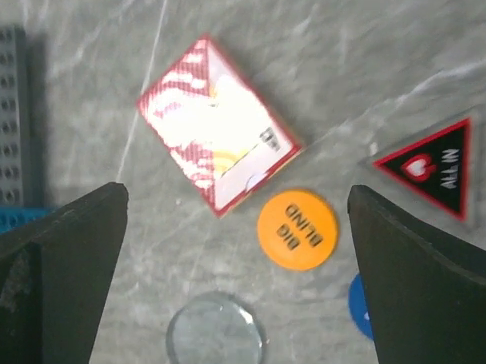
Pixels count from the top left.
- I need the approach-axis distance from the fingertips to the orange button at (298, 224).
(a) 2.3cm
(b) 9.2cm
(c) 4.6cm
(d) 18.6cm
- c
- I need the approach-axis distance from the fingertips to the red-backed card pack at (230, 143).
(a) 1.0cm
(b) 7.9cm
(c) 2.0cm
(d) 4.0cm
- b
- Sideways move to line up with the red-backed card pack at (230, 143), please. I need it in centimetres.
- Left 0.7cm
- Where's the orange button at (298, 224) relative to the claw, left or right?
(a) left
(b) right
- b
